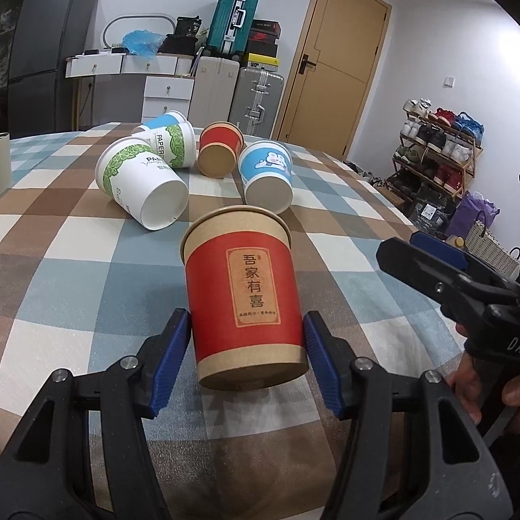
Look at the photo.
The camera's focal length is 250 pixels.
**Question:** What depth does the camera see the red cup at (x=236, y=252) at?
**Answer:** Seen from the camera, the red cup at (x=236, y=252) lies at a depth of 0.12 m.

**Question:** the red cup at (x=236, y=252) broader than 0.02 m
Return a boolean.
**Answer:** True

